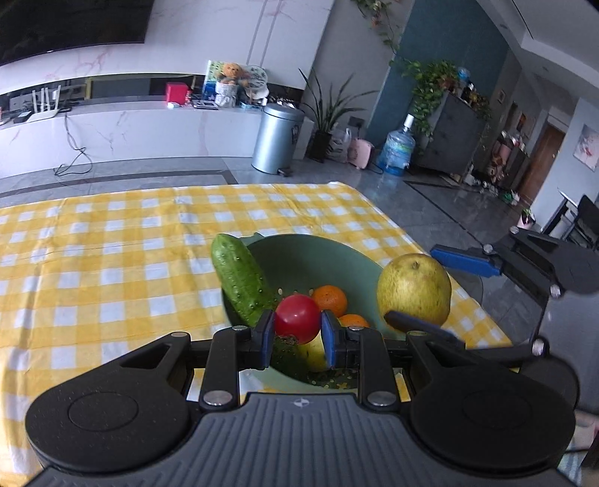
The photo places the point at (67, 246) at a depth of 11.7 inches.
From the point at (450, 256) to the point at (505, 68) it is 176.5 inches.
The range from the camera to the point at (450, 256) is 7.3 inches.
The estimated depth of the point at (505, 68) from the camera is 99.0 inches.
In this image, the depth of the point at (232, 67) is roughly 57.3 inches.
The camera is separated from the point at (227, 27) by 51.1 inches.
